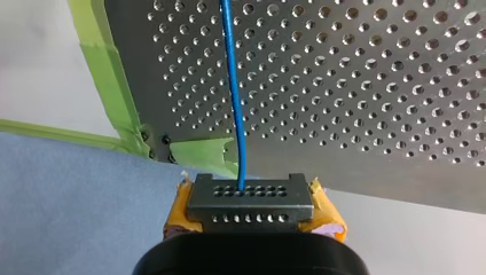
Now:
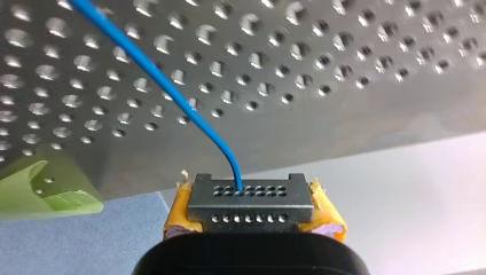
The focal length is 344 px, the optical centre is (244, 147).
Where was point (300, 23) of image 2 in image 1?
[412, 116]
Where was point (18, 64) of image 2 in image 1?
[263, 88]
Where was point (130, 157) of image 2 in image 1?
[278, 153]
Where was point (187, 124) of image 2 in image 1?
[323, 146]
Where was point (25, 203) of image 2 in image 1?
[207, 158]
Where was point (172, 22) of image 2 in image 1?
[349, 95]
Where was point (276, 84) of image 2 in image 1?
[385, 141]
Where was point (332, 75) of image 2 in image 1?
[418, 147]
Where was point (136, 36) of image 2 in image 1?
[328, 95]
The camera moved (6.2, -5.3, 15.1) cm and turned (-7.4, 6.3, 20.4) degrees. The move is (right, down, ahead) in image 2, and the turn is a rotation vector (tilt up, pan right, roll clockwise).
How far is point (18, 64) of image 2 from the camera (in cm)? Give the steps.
Match in image 1: (263, 88)
Lens distortion: small
Without the rotation = (263, 88) rotated by (7.4, -6.3, -20.4) degrees = (195, 45)
Parallax in x = 195 - 18 = 177 px
Pixels from centre = 195 - 244 = -49 px
Depth = (focal length * move right - pixels from centre * move ahead) / parallax = (344 * 6.2 - (-49) * 15.1) / 177 = (2132.8 - (-739.9)) / 177 = 2872.7 / 177 = 16.2 cm
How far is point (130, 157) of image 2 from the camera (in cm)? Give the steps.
Match in image 1: (278, 153)
Lens distortion: small
Without the rotation = (278, 153) rotated by (7.4, -6.3, -20.4) degrees = (233, 104)
Parallax in x = 233 - 130 = 103 px
Pixels from centre = 233 - 244 = -11 px
Depth = (focal length * move right - pixels from centre * move ahead) / parallax = (344 * 6.2 - (-11) * 15.1) / 103 = (2132.8 - (-166.1)) / 103 = 2298.9 / 103 = 22.3 cm
